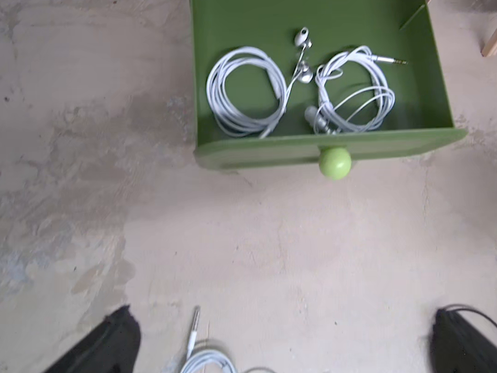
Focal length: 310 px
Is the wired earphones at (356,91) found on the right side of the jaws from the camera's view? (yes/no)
yes
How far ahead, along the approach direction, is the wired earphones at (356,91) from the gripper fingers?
roughly 20.3 cm
